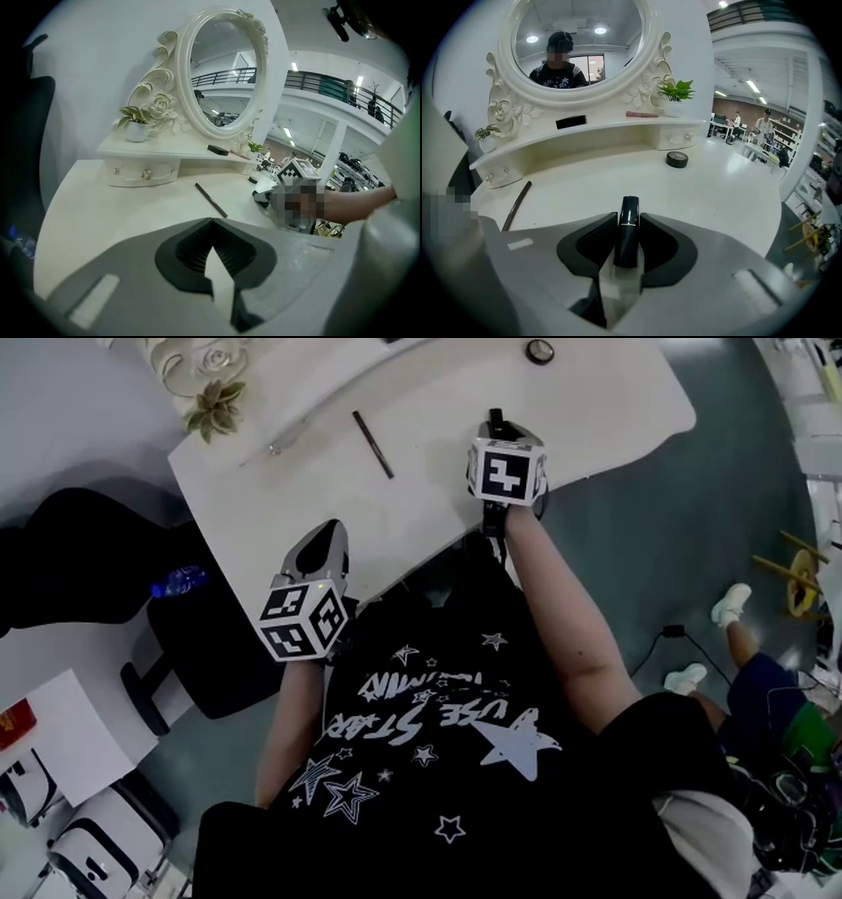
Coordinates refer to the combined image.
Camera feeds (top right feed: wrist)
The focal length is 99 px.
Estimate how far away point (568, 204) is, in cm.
12.9
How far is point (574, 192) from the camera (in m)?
0.152
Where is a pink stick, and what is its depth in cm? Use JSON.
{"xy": [642, 114], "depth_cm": 23.8}
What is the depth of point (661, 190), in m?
0.151
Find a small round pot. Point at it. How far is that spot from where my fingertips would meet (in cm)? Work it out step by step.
Where the fingertips would meet: pixel (624, 211), depth ≈ 10.7 cm
Small round pot: pixel (677, 158), depth ≈ 20.1 cm
Ahead = object depth − fingertip depth = 20.1 − 10.7 = 9.4 cm
Right of the fingertips ≈ 10.9 cm
Down from the fingertips ≈ -6.8 cm
Straight-line distance = √(ahead² + right² + down²) = √(9.4² + 10.9² + (-6.8)²) = 15.9 cm
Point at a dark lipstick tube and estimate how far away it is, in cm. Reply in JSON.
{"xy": [629, 242], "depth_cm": 8.8}
